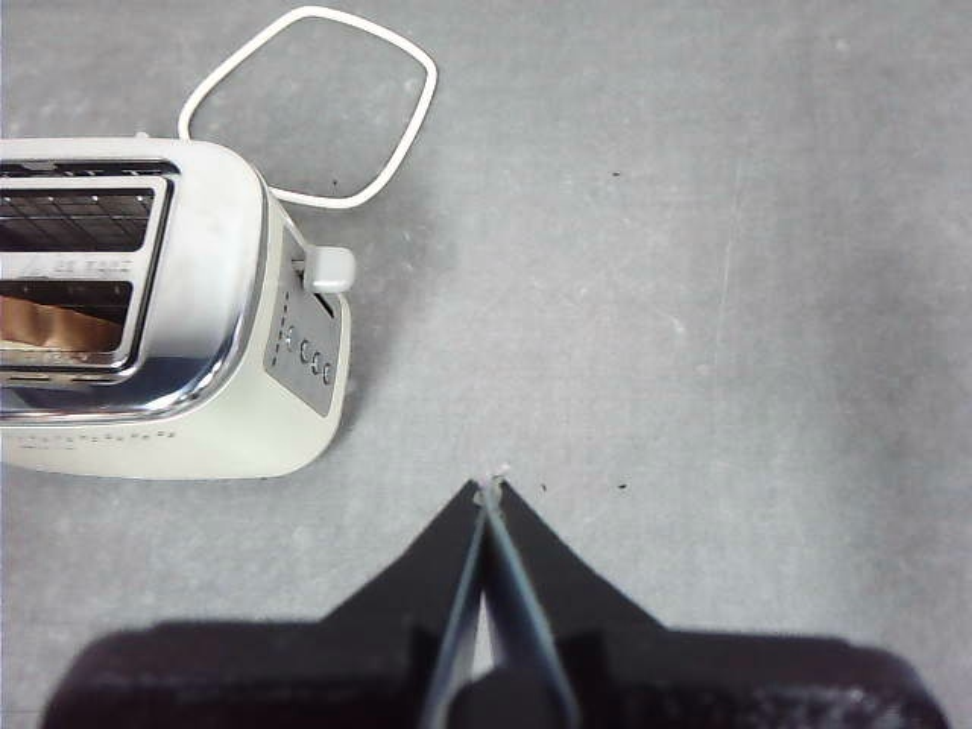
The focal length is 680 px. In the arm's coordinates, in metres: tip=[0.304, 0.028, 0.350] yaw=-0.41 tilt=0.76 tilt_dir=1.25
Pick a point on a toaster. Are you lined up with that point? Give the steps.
Toaster: pixel (176, 322)
Where the gripper would land if lowered vertically: (536, 597)
Gap right in the image ≈ -0.161 m
Gap up in the image ≈ 0.110 m
Image right, in the arm's axes = (cos(yaw), sin(yaw)) = (cos(-0.41), sin(-0.41)) = (0.917, -0.399)
Image up, in the arm's axes = (-sin(yaw), cos(yaw)) = (0.399, 0.917)
Move = gap right × image right + gap up × image up = -0.161 × (0.917, -0.399) + 0.110 × (0.399, 0.917) = (-0.104, 0.165) m
Goal = tip + move = (0.304, 0.028) + (-0.104, 0.165) = (0.200, 0.193) m
Length of the move = √((-0.104)² + 0.165²) = 0.195 m
Lined up (within 0.02 m)? 0.195 ≥ 0.02, so no
